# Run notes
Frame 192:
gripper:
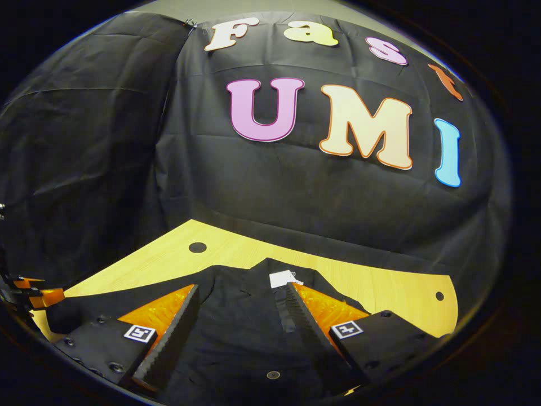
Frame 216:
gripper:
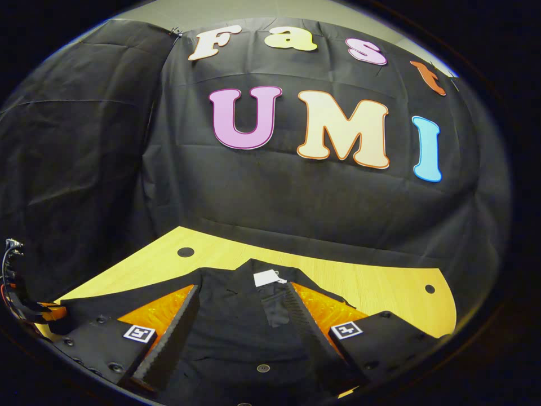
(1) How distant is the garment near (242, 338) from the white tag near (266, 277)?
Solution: 21.5 centimetres
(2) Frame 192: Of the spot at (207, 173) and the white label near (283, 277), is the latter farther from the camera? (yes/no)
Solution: no
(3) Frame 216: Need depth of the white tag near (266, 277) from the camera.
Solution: 45.6 centimetres
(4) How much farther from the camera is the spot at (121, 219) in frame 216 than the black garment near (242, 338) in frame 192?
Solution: 45.8 centimetres
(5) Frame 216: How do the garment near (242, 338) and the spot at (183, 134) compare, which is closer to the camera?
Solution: the garment near (242, 338)
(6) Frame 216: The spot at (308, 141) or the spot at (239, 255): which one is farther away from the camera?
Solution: the spot at (308, 141)
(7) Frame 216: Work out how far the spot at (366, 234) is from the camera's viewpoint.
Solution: 70.2 centimetres
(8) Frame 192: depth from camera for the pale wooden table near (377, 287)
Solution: 41.0 centimetres
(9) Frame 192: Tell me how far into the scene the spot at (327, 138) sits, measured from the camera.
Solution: 61.2 centimetres
